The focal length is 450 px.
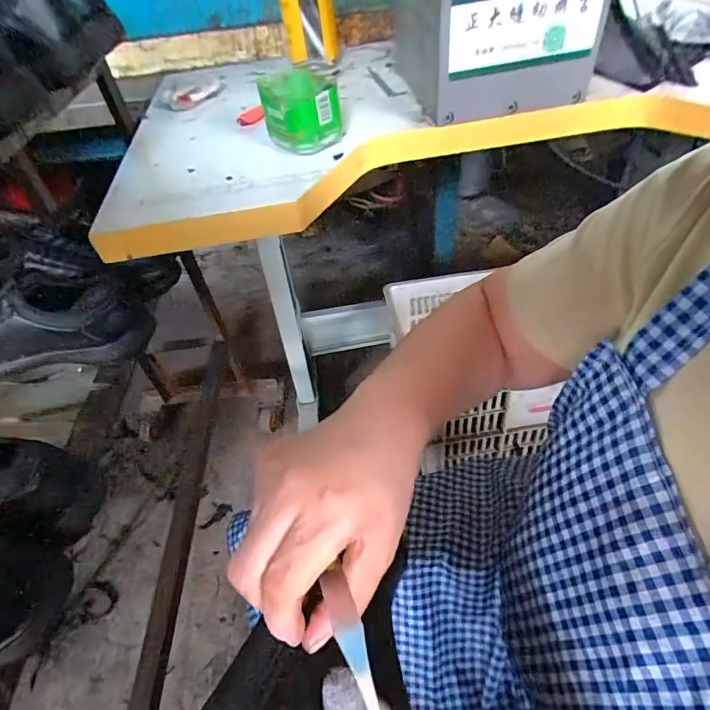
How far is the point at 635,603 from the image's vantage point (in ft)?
0.684

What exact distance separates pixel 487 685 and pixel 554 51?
0.652 m

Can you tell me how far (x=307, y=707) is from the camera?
0.202m

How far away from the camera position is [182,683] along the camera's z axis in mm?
826

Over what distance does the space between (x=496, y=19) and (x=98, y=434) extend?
116.4cm

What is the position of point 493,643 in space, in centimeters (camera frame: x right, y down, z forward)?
(12.6, 26.4, 41.4)

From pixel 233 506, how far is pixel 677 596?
1.005 m

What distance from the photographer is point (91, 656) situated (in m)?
0.859

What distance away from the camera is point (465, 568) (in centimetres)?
43.2

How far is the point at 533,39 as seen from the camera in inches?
19.88

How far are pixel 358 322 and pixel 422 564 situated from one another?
0.770 metres

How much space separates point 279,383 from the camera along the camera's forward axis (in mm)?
1189

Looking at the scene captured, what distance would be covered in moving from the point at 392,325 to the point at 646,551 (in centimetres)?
98.1

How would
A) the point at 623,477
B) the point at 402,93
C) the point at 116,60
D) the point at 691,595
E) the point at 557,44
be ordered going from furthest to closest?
the point at 116,60, the point at 402,93, the point at 557,44, the point at 623,477, the point at 691,595

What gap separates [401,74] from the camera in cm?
71.1

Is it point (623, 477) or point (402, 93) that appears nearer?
point (623, 477)

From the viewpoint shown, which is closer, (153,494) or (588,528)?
(588,528)

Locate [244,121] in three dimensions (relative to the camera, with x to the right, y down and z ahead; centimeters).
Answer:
(-15.5, -32.6, 63.2)

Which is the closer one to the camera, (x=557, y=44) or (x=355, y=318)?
(x=557, y=44)

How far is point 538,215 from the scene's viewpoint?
170.8cm

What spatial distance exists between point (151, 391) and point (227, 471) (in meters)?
0.281

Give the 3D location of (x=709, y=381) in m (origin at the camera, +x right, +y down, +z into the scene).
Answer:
(0.158, 0.012, 0.202)

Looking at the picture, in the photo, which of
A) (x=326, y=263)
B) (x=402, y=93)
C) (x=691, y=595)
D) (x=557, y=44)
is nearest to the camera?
(x=691, y=595)
